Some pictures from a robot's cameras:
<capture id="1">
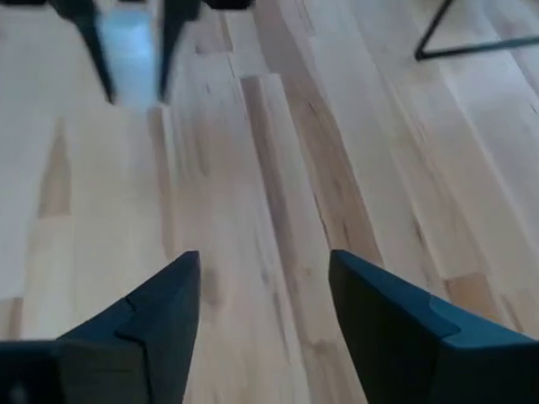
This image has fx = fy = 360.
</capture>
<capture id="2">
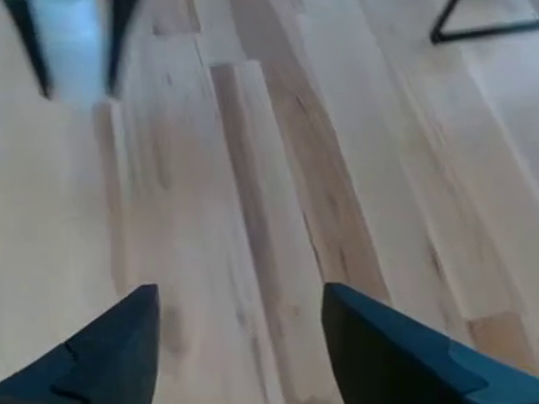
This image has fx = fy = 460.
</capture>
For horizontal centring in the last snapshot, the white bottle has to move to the right.
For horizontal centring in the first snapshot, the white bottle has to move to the right.
